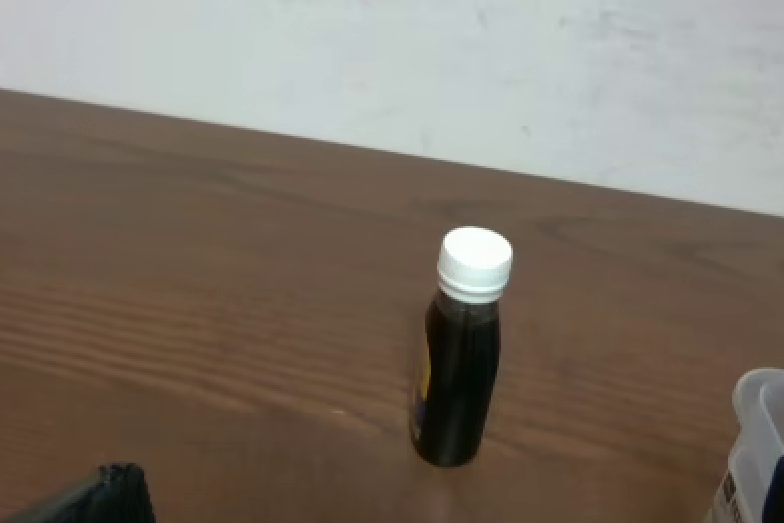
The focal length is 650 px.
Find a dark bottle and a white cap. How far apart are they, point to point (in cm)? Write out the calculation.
Dark bottle: at (463, 324), depth: about 27.0 cm
White cap: at (475, 252), depth: about 26.2 cm
Gap in the image plane: about 3.0 cm
Depth gap = 27.0 - 26.2 = 0.8 cm
Distance = sqrt(gap in the image plane^2 + depth gap^2) = sqrt(3.0^2 + 0.8^2) = 3.1 cm
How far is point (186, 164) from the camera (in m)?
0.55
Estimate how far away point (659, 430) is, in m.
0.35
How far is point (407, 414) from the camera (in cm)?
33.6
